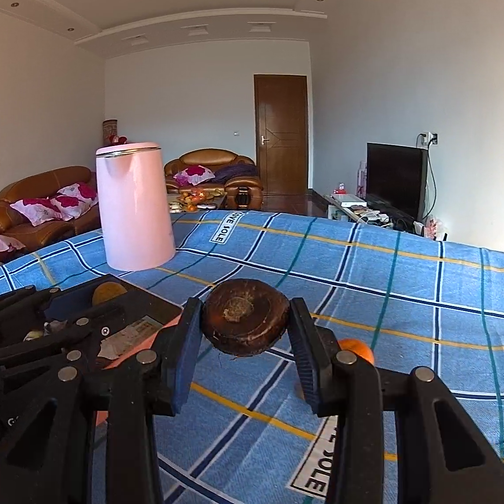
Q: Suppose the fingers open to 1 centimetre. Is the dark brown fruit at 246,314 narrow enough to slip between them? Yes or no?
A: No
Q: Would a person carrying the pink kettle over to the dark brown fruit at 246,314 have to move it toward the right or the left side of the photo?
A: Right
Q: Hey, in this wrist-cam shot, is the dark brown fruit at 246,314 down or up from the pink kettle?
A: Down
